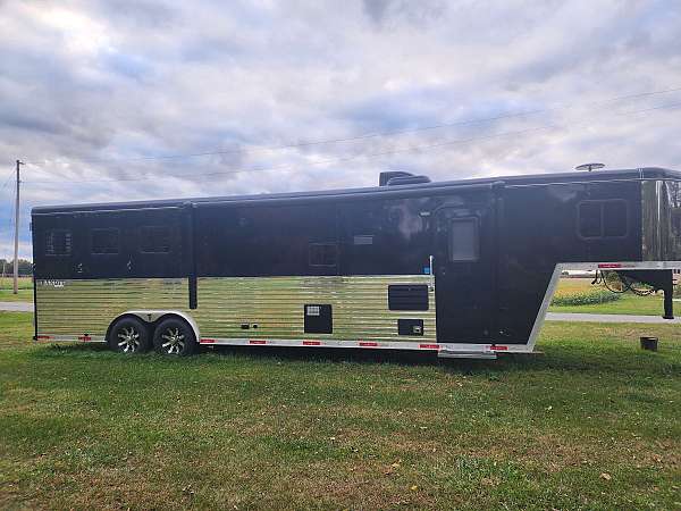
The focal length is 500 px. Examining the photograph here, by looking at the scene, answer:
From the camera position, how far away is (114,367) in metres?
8.50

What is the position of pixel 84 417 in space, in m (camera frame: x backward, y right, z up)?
(-5.91, -3.02, -1.91)

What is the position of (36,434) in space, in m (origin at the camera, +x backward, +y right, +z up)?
(-5.38, -3.25, -1.91)

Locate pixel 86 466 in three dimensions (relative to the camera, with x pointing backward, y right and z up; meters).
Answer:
(-4.58, -2.32, -1.92)

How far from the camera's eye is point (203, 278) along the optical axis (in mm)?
9297

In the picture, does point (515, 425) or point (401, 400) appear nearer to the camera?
point (515, 425)

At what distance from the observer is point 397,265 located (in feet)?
27.5

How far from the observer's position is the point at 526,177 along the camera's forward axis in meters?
7.85

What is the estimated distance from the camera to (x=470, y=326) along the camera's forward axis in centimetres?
802

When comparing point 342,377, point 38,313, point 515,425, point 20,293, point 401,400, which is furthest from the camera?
point 20,293

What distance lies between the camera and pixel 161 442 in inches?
201

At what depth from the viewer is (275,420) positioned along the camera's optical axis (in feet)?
18.9

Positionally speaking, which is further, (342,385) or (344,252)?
(344,252)

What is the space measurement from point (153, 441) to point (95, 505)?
4.05ft

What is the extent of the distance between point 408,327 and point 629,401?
325 cm

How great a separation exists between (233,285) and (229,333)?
871mm

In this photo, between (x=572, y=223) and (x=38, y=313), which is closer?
(x=572, y=223)

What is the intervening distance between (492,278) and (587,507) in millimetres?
4467

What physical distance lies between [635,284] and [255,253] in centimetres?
636

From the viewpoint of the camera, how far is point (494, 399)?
6500 mm

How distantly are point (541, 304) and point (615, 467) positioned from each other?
3.53m

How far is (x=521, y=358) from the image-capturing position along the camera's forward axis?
9.13 meters

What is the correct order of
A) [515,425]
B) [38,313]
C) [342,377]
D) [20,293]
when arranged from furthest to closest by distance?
[20,293] → [38,313] → [342,377] → [515,425]
